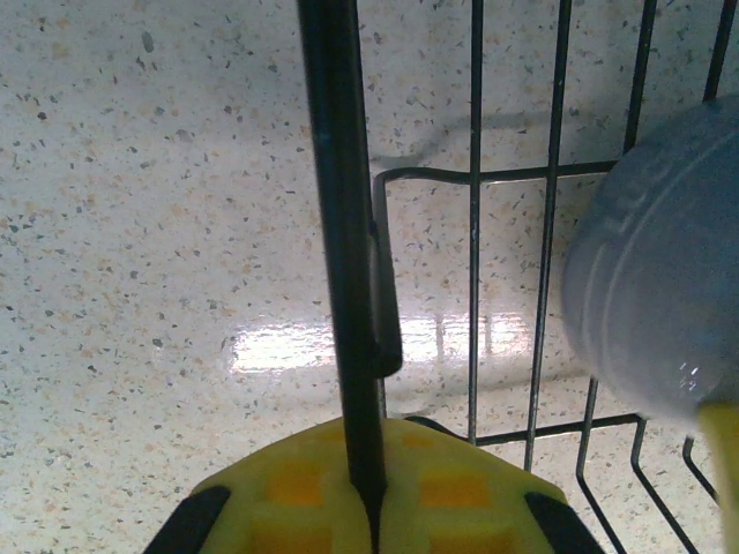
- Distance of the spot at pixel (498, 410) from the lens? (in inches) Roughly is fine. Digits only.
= 8
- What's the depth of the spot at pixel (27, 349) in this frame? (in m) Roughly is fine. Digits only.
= 0.17
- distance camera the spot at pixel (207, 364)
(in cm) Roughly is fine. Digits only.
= 18
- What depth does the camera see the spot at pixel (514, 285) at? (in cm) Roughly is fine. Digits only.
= 18
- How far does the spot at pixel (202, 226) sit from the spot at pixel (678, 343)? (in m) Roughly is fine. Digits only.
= 0.15
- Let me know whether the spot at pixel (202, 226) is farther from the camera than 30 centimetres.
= no
